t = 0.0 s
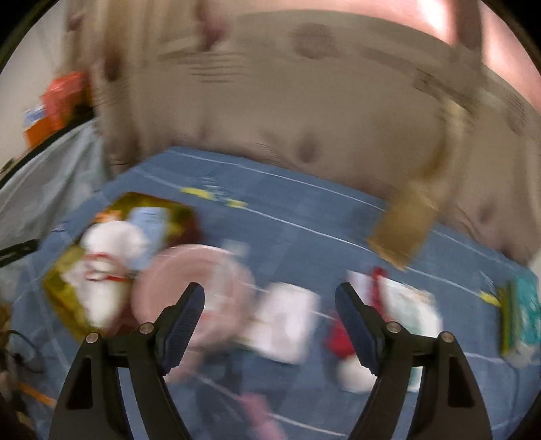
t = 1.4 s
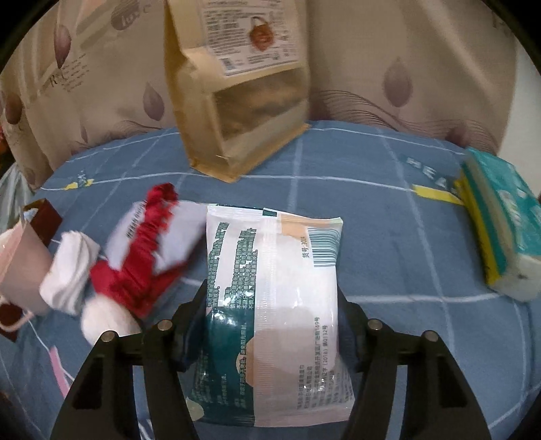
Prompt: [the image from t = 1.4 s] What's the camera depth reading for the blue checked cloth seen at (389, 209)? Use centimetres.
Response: 16.9 cm

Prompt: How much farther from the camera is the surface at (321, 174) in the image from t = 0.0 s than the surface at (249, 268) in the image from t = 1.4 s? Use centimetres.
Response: 34.1 cm

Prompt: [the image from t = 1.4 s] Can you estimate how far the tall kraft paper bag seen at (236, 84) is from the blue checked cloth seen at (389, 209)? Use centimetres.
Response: 18.1 cm

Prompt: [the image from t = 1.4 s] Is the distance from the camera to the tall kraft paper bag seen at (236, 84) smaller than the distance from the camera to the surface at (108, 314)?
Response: no

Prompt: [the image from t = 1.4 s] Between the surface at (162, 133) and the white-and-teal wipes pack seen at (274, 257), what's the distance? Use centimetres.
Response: 36.5 cm

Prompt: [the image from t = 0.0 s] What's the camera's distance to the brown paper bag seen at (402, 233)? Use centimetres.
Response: 24.2 cm

